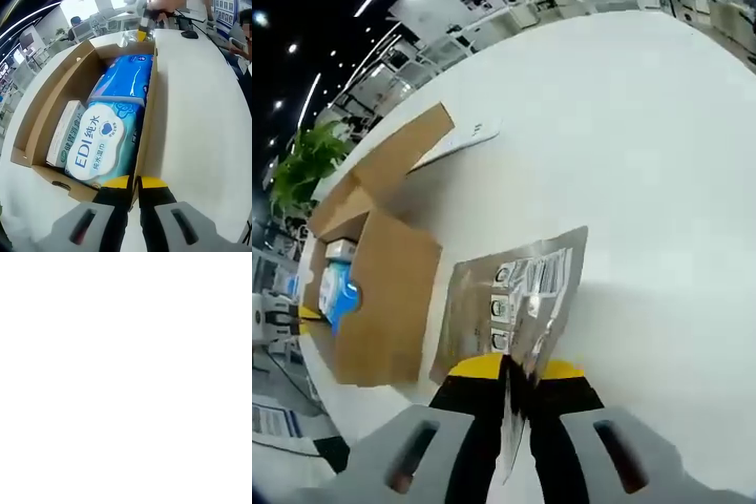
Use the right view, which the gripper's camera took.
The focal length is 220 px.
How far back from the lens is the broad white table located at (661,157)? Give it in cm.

The depth is 16.9 centimeters.

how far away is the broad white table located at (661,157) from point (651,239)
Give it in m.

I get 0.090 meters.

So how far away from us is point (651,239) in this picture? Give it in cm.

16.6 centimeters from the camera.

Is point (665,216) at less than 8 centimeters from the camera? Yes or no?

no

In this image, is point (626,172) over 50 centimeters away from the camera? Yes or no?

no

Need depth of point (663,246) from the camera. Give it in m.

It's about 0.154 meters away.

